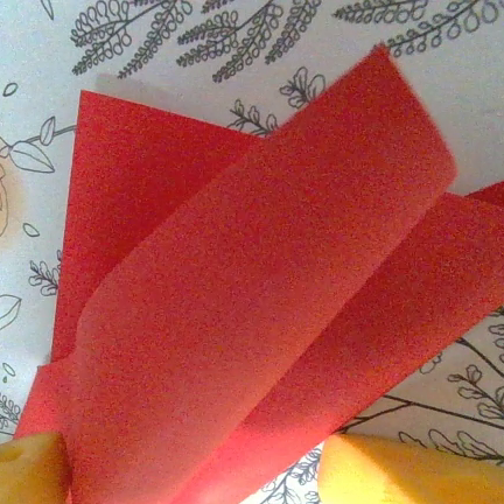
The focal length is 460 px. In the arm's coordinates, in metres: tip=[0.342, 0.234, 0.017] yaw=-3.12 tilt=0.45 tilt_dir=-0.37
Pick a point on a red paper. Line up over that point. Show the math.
Red paper: pixel (208, 349)
Spot straight below the gripper: (202, 453)
Error right in the image: about 0.005 m
Error up in the image: about 0.027 m
Image right, in the arm's axes = (cos(yaw), sin(yaw)) = (cos(-3.12), sin(-3.12)) = (-1.000, -0.022)
Image up, in the arm's axes = (-sin(yaw), cos(yaw)) = (0.022, -1.000)
Move = error right * image right + error up * image up = 0.005 * (-1.000, -0.022) + 0.027 * (0.022, -1.000) = (-0.004, -0.027) m
Target = tip + move = (0.342, 0.234) + (-0.004, -0.027) = (0.338, 0.207) m
Length of the move = sqrt((-0.004)^2 + (-0.027)^2) = 0.027 m
Already lined up (within 0.02 m)? 0.027 >= 0.02, so no
